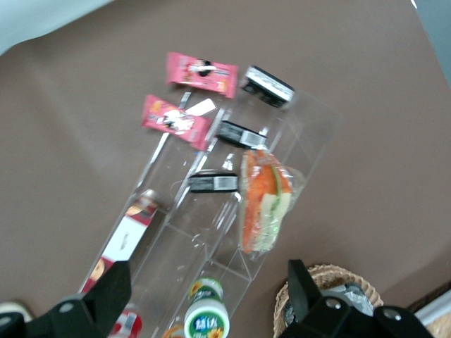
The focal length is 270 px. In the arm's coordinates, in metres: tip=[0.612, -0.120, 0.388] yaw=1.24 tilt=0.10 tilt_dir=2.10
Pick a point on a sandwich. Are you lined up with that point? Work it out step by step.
Sandwich: pixel (264, 201)
Going straight down, the gripper lands at: (211, 186)
Error right in the image ≈ 0.061 m
Error up in the image ≈ 0.008 m (measured in the arm's xy plane; from this camera angle, the point appears below the landing spot)
Image right, in the arm's axes = (cos(yaw), sin(yaw)) = (cos(1.24), sin(1.24)) = (0.325, 0.946)
Image up, in the arm's axes = (-sin(yaw), cos(yaw)) = (-0.946, 0.325)
Move = error right · image right + error up · image up = 0.061 · (0.325, 0.946) + 0.008 · (-0.946, 0.325) = (0.012, 0.060) m
New position = tip + move = (0.612, -0.120) + (0.012, 0.060) = (0.624, -0.060) m
Distance to move = √(0.012² + 0.060²) = 0.061 m
Lined up (within 0.02 m)? 0.061 ≥ 0.02, so no
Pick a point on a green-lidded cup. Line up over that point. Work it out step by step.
Green-lidded cup: pixel (206, 326)
Going straight down, the gripper lands at: (211, 186)
Error right in the image ≈ -0.010 m
Error up in the image ≈ -0.145 m
Image right, in the arm's axes = (cos(yaw), sin(yaw)) = (cos(1.24), sin(1.24)) = (0.325, 0.946)
Image up, in the arm's axes = (-sin(yaw), cos(yaw)) = (-0.946, 0.325)
Move = error right · image right + error up · image up = -0.010 · (0.325, 0.946) + (-0.145) · (-0.946, 0.325) = (0.134, -0.057) m
New position = tip + move = (0.612, -0.120) + (0.134, -0.057) = (0.746, -0.177) m
Distance to move = √(0.134² + (-0.057)²) = 0.146 m
Lined up before the move (within 0.02 m)? 0.146 ≥ 0.02, so no
